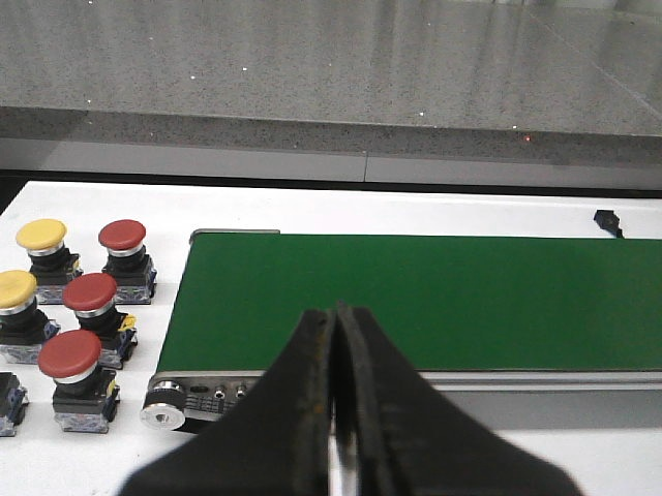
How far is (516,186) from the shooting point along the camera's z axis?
661mm

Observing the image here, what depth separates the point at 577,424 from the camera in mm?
400

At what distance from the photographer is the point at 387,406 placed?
7.4 cm

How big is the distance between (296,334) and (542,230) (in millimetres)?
565

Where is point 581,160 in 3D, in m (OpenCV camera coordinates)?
(0.310, -0.080, 0.634)

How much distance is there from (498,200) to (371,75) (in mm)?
246

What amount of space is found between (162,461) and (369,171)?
0.590m

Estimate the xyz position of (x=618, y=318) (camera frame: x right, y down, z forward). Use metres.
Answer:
(0.223, 0.073, 0.398)

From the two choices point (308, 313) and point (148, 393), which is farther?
point (148, 393)

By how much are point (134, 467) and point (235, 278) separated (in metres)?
0.148

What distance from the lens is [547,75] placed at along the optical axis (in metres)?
0.762

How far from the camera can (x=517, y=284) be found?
1.390 feet

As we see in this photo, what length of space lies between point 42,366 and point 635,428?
43.4 cm

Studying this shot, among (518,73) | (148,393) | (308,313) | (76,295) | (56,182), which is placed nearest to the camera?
(308,313)

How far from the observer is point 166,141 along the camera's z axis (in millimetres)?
601

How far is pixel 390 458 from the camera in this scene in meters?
0.063

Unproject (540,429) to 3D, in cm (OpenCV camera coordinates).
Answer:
(16.1, 15.8, 39.5)

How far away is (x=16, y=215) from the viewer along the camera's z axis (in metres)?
0.567

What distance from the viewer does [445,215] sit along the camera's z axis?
2.031 ft

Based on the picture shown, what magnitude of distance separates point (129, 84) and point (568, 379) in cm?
57.5

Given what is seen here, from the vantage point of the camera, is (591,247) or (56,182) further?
(56,182)

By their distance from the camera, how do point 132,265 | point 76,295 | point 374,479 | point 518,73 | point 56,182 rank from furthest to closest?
1. point 518,73
2. point 56,182
3. point 132,265
4. point 76,295
5. point 374,479
